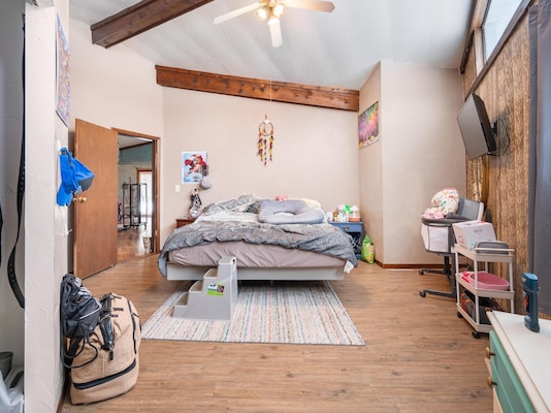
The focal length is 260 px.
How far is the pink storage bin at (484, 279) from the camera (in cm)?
191.8
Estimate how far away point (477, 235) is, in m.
1.933
